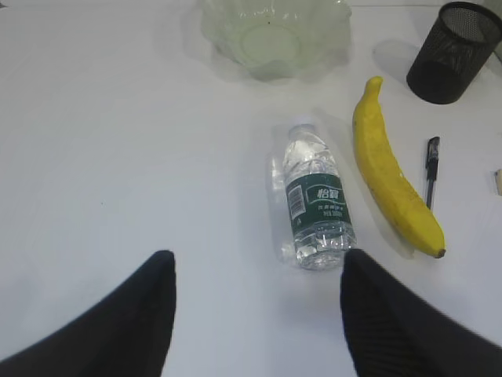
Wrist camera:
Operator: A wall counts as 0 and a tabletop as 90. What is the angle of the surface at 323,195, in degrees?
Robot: Around 90°
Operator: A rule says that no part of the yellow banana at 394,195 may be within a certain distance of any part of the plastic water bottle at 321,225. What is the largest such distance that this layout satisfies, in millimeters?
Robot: Around 46 millimetres
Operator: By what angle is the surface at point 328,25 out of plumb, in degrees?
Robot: Around 47°
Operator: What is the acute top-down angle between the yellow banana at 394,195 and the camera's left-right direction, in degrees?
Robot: Around 75°
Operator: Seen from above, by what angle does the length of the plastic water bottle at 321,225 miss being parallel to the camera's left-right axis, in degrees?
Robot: Around 84°
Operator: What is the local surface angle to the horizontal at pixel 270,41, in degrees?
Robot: Around 2°
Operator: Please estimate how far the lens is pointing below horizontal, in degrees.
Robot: Around 59°
